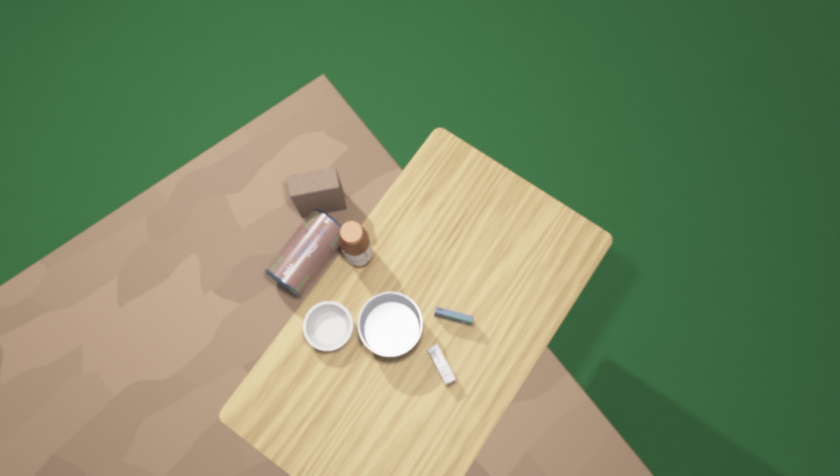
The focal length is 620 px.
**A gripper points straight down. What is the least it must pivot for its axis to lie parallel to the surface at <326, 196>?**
0°

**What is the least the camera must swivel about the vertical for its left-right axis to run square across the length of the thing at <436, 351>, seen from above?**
29°

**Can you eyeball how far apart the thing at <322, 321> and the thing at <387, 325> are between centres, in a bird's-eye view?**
9.3 cm

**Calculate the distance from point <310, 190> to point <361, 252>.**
11.6 cm

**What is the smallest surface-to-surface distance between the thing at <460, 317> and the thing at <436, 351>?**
4.1 cm

